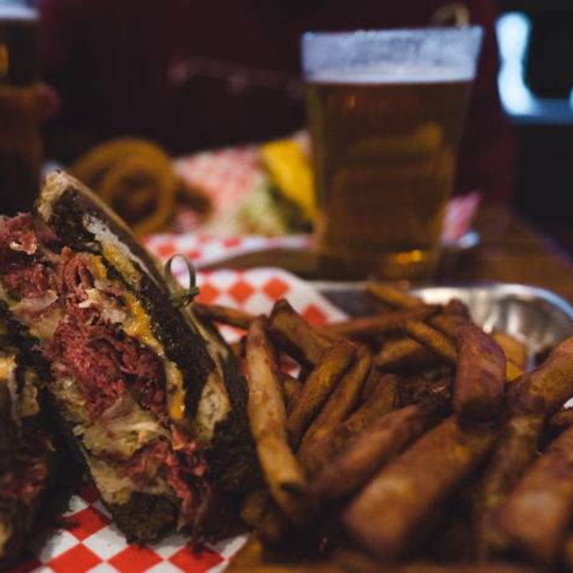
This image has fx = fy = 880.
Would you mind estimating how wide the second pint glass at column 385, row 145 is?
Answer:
78 mm
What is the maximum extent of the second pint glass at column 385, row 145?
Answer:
131 mm
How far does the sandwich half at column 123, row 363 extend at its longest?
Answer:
131 mm
